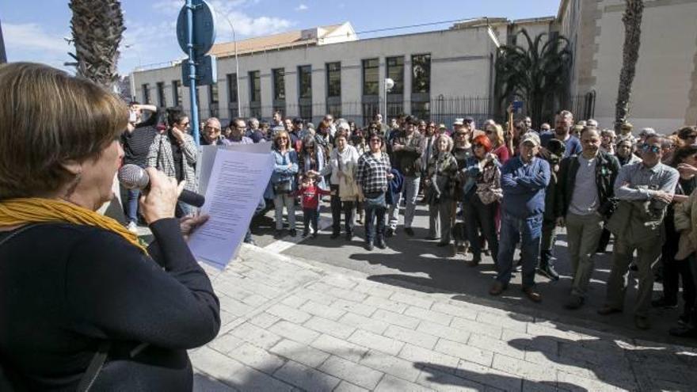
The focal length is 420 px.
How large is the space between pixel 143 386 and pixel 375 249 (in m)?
5.66

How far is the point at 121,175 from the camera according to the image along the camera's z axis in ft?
4.64

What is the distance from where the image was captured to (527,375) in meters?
3.14

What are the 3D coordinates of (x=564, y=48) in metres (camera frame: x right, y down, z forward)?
(13.04, -8.90, 25.09)

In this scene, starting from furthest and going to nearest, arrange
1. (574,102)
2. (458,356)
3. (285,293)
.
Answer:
1. (574,102)
2. (285,293)
3. (458,356)

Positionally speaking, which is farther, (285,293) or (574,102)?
(574,102)

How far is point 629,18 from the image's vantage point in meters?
13.4

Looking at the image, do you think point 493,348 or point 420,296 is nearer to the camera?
point 493,348

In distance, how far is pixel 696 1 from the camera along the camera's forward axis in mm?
15258

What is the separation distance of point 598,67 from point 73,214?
66.8 feet

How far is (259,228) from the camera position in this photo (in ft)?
25.6

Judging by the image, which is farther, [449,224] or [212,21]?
[449,224]

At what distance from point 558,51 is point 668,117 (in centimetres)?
1266

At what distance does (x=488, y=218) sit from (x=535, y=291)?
3.65 ft

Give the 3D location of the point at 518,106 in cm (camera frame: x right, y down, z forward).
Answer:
(745, -393, 1822)

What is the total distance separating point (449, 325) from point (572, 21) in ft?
79.9

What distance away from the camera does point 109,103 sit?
1067 mm

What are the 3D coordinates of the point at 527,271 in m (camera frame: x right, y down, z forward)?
(2.09, 0.88, 4.84)

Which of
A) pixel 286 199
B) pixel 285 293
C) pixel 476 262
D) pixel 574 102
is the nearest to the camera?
pixel 285 293

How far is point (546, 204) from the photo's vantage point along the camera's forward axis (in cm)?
526

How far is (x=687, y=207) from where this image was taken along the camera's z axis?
3.85 meters

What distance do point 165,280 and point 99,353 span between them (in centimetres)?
22

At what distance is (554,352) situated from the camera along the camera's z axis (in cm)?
353
